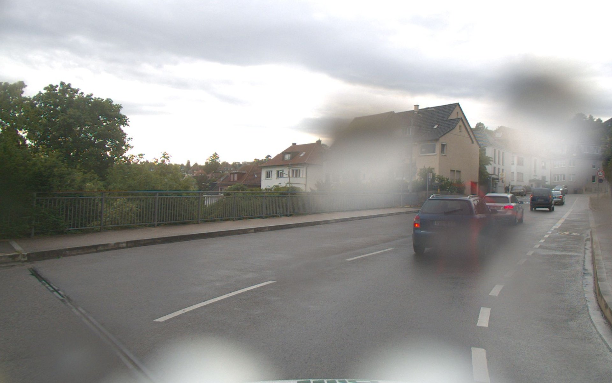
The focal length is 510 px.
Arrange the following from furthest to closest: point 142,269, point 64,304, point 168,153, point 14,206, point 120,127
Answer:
point 120,127, point 168,153, point 14,206, point 142,269, point 64,304

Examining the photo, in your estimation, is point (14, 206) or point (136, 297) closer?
point (136, 297)

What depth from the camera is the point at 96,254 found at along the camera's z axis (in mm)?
12125

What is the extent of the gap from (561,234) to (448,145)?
148 ft

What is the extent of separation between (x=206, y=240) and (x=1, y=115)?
904 centimetres

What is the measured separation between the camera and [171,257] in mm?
11634

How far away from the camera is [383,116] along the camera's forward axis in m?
77.5

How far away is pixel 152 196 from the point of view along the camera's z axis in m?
19.9

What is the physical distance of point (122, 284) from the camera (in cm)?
816

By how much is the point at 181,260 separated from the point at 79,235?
17.0 ft

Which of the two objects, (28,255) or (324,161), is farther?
(324,161)

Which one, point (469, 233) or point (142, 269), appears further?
point (469, 233)

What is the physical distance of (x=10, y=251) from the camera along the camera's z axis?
11.0 m

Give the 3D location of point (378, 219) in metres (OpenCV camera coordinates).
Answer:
(3.59, 1.56, 27.42)

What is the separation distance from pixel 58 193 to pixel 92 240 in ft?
8.75

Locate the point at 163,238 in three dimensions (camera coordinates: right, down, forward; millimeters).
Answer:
(-4299, 1392, 15009)

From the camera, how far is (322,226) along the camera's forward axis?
21517mm

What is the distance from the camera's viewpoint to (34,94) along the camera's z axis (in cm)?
3409

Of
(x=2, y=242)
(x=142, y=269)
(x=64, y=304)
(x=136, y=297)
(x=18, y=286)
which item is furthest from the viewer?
(x=2, y=242)

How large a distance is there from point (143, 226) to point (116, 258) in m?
6.62

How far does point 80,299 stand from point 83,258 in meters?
4.73

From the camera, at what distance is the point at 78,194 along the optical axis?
1558 cm

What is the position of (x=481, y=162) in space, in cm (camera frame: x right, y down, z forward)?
(2506, -354, 7547)
